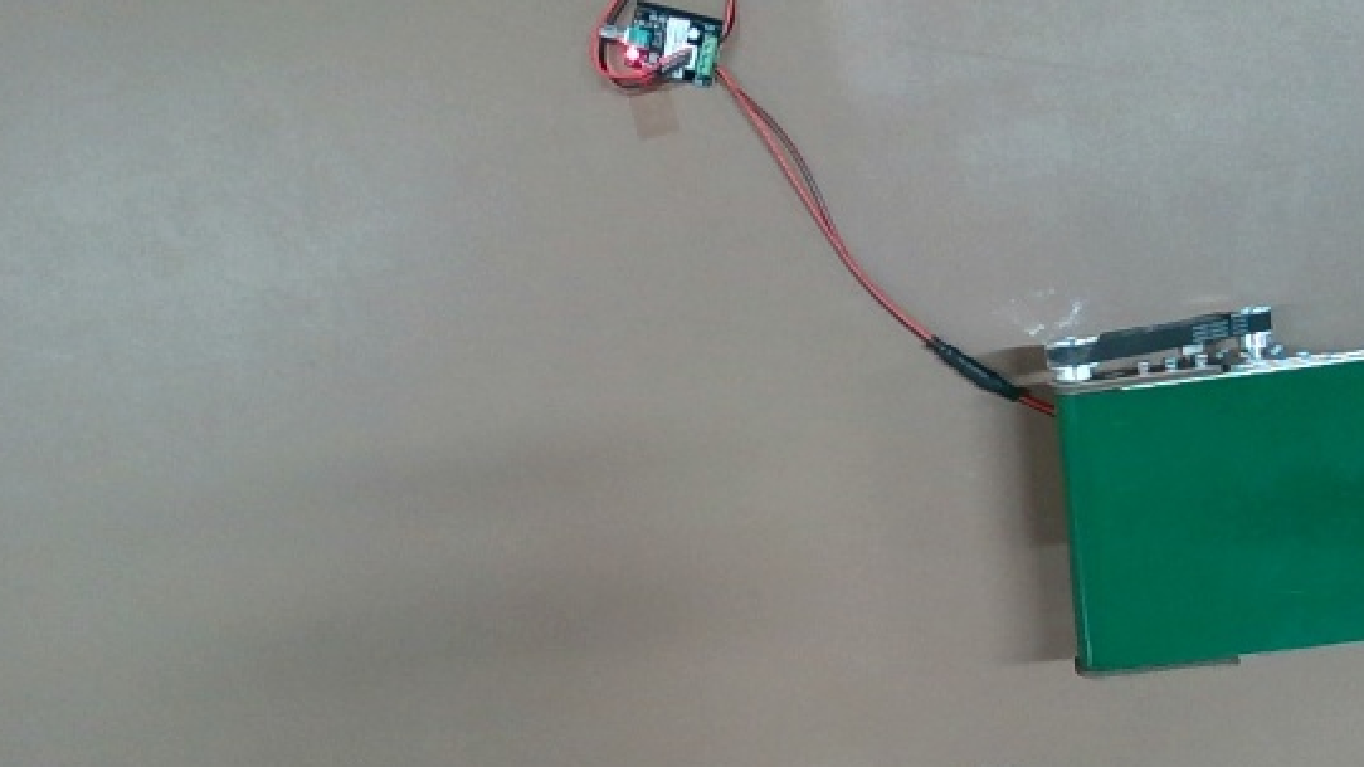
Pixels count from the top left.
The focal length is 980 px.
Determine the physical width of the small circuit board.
3.5 cm
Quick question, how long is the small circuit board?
5.1 cm
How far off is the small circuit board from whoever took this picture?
52.4 cm
